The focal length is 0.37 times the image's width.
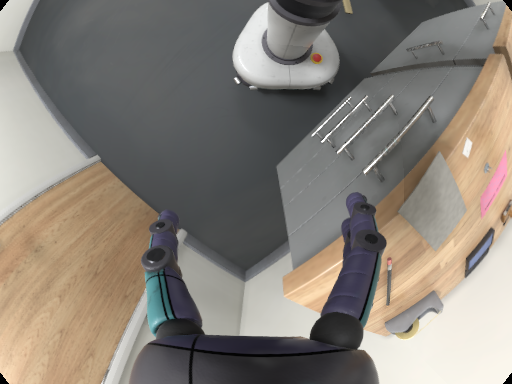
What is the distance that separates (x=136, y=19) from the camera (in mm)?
623

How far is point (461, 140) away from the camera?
12.8 centimetres

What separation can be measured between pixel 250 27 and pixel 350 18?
0.630 m

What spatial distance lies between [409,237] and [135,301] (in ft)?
3.334

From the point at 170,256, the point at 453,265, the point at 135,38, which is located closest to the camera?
the point at 170,256

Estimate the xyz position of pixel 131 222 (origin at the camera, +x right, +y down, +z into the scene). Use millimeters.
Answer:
(-749, 183, 955)

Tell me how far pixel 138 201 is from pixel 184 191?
0.359 m

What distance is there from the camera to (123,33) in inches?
25.84

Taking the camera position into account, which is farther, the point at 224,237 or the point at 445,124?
the point at 224,237

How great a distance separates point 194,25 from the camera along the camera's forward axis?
680mm

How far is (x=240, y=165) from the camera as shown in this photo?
3.333 feet

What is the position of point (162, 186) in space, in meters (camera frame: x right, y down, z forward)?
(-0.591, -0.035, 1.093)

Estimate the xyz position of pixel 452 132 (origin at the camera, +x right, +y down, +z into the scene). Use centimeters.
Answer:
(26.4, -8.0, 14.5)

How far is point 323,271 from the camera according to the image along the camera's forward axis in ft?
0.719

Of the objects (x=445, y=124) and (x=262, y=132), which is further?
(x=262, y=132)

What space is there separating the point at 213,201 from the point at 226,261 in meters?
0.491

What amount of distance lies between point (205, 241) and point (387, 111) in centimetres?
125.8

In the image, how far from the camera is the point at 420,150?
8.66 inches

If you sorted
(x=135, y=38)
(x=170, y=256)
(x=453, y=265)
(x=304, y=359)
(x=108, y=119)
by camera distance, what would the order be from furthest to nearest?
1. (x=108, y=119)
2. (x=135, y=38)
3. (x=453, y=265)
4. (x=170, y=256)
5. (x=304, y=359)

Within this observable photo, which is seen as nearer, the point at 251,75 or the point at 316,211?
the point at 316,211

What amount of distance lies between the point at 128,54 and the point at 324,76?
1.098m

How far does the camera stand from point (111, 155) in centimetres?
101.0

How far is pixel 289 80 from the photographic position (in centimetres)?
59.6
